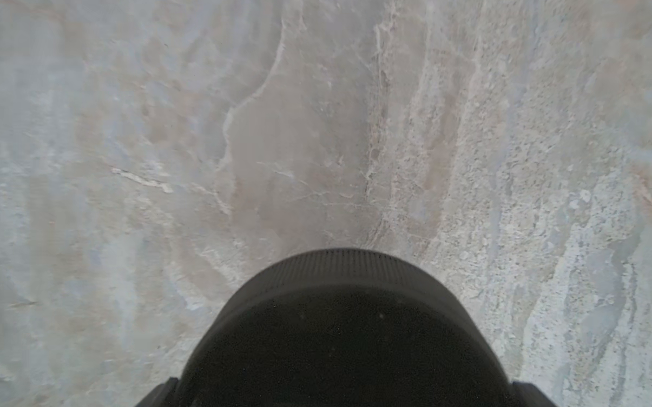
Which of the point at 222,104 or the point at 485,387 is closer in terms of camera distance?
the point at 485,387

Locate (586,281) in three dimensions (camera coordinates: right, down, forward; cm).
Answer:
(13.3, 3.7, 17.9)

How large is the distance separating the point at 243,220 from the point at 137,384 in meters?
0.079

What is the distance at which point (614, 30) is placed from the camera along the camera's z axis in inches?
7.38

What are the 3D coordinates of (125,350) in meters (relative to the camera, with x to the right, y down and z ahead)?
(-0.087, 0.059, 0.165)

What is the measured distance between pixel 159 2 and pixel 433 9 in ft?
0.439

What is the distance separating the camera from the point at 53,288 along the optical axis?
0.541 ft

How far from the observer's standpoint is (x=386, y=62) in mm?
179

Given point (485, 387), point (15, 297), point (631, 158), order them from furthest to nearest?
point (631, 158), point (15, 297), point (485, 387)

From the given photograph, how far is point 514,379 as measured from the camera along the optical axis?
17.4 centimetres

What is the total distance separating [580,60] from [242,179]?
0.609 ft

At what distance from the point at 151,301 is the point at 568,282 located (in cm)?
20.0

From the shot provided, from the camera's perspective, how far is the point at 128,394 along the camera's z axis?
0.540 feet

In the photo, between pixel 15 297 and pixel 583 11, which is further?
pixel 583 11

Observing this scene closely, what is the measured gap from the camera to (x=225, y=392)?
0.081 m

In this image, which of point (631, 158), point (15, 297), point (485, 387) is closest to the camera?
point (485, 387)

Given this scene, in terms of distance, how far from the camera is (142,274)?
0.548 ft

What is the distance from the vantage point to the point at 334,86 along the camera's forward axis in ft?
0.579

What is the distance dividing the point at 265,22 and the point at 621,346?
0.234m

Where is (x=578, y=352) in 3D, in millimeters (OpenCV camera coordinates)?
(127, 69, 177)

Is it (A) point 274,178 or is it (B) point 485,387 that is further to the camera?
(A) point 274,178

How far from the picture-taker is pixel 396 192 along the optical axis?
176 mm

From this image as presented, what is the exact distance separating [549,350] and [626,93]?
134 mm
